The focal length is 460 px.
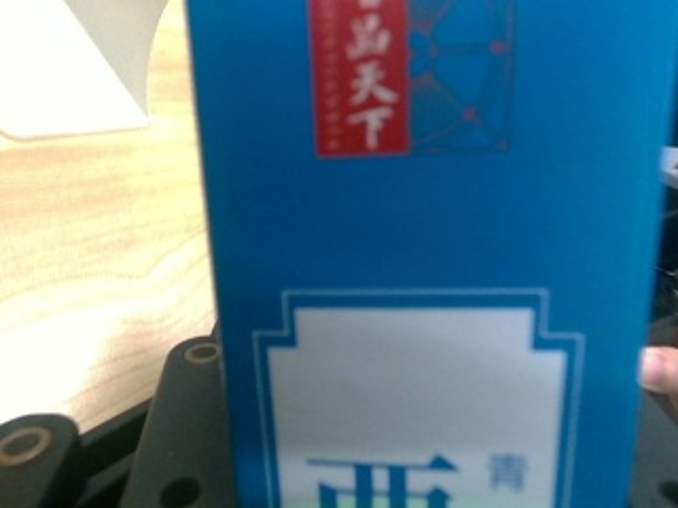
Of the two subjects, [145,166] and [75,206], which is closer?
[75,206]

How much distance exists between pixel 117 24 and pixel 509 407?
31.3 centimetres

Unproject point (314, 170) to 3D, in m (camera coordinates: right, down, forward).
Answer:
(-0.002, -0.008, 0.044)

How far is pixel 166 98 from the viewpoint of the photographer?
308 mm

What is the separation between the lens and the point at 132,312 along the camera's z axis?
21.2cm

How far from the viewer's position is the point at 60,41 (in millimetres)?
274

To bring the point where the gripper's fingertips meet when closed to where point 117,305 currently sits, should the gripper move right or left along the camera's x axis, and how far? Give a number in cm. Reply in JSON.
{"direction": "left", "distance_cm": 10.7}

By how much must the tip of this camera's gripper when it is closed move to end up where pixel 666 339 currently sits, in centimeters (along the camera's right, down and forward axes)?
(13.5, 2.9, 8.8)

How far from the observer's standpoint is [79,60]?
0.275 meters

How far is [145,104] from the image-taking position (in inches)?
11.36

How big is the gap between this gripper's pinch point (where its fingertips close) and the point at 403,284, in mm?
68

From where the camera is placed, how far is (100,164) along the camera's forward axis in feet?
0.806

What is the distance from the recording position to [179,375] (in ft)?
0.242

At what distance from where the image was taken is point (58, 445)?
0.062 metres

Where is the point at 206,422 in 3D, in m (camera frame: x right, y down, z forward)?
(-0.019, 0.024, 0.065)

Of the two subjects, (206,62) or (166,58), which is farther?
(166,58)

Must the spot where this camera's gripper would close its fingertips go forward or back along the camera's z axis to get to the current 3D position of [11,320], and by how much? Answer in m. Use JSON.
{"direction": "forward", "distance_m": 0.064}

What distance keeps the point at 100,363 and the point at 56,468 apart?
149 millimetres

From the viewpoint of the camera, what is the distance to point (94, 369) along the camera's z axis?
0.188 meters

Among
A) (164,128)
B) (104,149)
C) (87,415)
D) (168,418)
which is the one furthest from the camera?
(164,128)

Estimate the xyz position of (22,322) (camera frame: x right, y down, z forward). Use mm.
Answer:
(-130, 28, 180)

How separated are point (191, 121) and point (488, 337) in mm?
306

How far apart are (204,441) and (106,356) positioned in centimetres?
15.8

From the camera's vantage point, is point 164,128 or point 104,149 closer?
point 104,149

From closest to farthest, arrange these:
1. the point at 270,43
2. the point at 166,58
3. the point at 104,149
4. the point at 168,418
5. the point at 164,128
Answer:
1. the point at 270,43
2. the point at 168,418
3. the point at 104,149
4. the point at 164,128
5. the point at 166,58

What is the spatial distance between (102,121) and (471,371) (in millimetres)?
276
